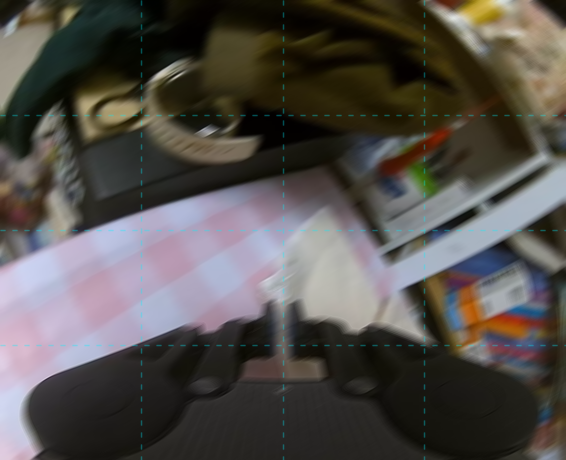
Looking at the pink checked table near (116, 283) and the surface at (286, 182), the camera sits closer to the pink checked table near (116, 283).
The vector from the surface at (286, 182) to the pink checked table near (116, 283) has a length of 160 millimeters.
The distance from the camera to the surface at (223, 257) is 144 millimeters.
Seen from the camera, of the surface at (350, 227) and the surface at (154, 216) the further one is the surface at (350, 227).
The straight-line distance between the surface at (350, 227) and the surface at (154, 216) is 195 millimeters.
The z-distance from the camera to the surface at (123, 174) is 113 millimeters.
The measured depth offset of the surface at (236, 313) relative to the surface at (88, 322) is 53 millimeters.
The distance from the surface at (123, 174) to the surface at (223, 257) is 72 millimeters.
